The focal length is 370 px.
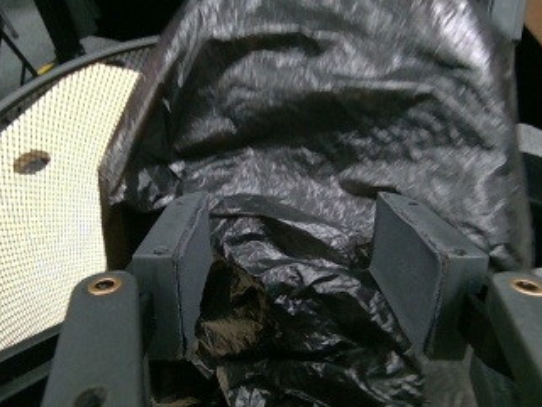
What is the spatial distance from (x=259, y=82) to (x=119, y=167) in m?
0.057

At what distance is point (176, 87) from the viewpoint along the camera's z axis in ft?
0.421

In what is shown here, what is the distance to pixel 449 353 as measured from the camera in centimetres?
7.8

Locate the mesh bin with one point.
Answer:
(5, 195)

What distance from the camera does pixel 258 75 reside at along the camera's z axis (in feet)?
0.424

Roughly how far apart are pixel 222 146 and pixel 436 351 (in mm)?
91

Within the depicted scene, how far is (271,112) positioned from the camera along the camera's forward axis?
127 millimetres

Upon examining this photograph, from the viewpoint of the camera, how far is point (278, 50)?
132mm

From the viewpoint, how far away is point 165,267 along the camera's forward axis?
0.228ft

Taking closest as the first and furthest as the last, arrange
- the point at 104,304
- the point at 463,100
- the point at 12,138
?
the point at 104,304, the point at 463,100, the point at 12,138

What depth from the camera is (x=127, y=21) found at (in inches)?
60.85

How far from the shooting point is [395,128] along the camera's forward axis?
0.124m

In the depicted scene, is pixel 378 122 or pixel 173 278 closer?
pixel 173 278

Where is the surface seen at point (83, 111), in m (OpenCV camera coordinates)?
(-0.305, -0.150, 0.586)

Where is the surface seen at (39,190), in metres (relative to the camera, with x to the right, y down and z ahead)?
(-0.312, -0.017, 0.483)

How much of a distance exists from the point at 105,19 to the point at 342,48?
1797mm

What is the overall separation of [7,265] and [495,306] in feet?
1.622

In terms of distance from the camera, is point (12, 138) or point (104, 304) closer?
point (104, 304)
